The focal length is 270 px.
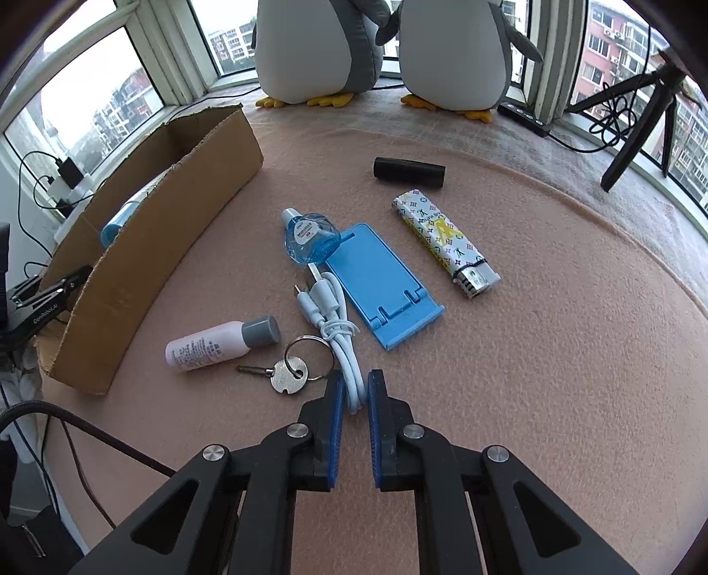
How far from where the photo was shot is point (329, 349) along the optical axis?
5.52 inches

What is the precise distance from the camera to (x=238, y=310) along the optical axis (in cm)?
15.8

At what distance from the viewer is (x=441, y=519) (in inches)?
1.75

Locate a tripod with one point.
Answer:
[650, 118]

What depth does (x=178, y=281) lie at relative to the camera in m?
0.176

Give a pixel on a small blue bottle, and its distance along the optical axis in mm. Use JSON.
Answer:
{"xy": [310, 238], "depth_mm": 145}

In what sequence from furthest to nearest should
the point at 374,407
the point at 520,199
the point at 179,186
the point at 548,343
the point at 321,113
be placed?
the point at 321,113
the point at 520,199
the point at 179,186
the point at 548,343
the point at 374,407

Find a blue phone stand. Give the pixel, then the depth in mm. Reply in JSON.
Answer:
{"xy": [380, 282], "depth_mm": 149}

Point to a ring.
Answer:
(285,375)

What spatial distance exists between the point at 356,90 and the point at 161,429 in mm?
387

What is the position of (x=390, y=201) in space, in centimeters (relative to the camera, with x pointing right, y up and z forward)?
(2.4, 7.3, 17.9)

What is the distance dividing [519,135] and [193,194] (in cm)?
31.3

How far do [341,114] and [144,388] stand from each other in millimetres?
324

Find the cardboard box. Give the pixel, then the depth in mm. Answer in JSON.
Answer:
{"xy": [177, 212], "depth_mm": 158}

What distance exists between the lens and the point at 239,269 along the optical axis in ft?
0.562

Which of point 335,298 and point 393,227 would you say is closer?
point 335,298

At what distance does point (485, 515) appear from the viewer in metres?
0.051

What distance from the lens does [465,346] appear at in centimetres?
13.2

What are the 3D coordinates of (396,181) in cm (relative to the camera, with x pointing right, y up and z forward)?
(3.1, 9.4, 18.7)

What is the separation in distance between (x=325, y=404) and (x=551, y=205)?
0.698 ft

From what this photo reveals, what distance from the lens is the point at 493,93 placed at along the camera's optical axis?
0.189 meters

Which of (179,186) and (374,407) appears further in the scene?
(179,186)

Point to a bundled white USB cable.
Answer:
(329,305)
